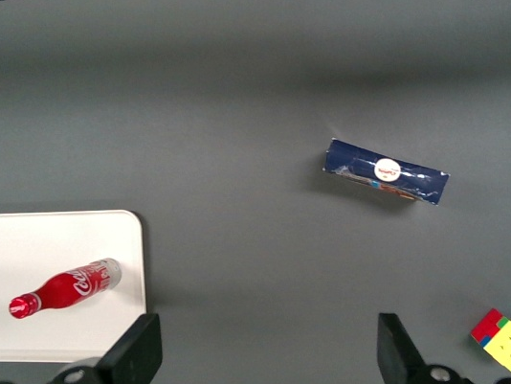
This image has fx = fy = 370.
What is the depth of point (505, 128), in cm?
57.1
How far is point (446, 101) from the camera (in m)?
0.579
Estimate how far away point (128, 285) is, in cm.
64.1
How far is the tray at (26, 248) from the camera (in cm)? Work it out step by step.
Actual size ≈ 26.9 cm
Edges: (61, 213), (61, 361)
Size in the image = 361 - 213 = 148 px
Depth = focal length * actual size / size in the image = 370 * 26.9 / 148 = 67.2 cm
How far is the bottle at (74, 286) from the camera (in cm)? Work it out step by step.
Actual size ≈ 18.3 cm
Edges: (8, 308), (120, 271)
Size in the image = sqrt((120 - 8)^2 + (308 - 271)^2) = 118 px
Depth = focal length * actual size / size in the image = 370 * 18.3 / 118 = 57.4 cm
